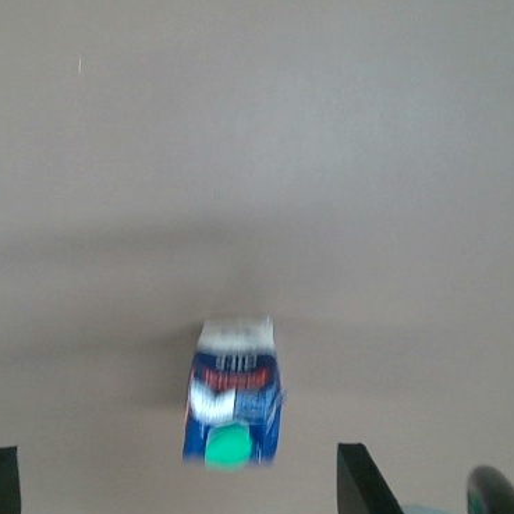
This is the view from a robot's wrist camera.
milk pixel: (233, 407)
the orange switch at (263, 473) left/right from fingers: Not in view
